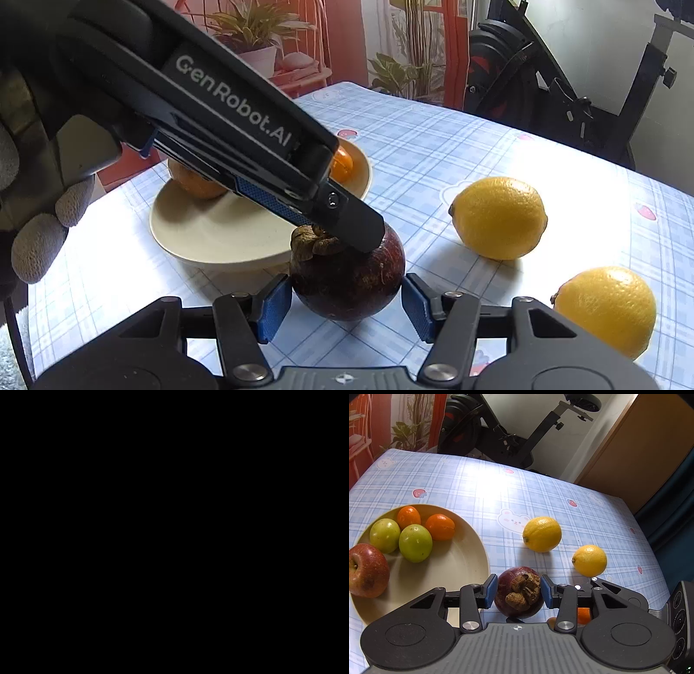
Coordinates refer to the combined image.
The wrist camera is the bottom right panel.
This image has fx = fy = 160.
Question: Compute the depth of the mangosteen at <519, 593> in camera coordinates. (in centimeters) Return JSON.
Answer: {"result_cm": 14}

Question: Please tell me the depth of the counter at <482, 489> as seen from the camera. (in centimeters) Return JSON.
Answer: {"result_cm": 30}

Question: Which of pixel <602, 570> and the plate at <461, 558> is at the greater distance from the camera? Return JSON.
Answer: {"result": "pixel <602, 570>"}

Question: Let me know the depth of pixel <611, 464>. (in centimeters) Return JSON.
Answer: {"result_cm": 49}

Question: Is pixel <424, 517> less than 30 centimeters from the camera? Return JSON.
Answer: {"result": true}

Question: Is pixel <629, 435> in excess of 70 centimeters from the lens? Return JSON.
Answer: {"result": false}

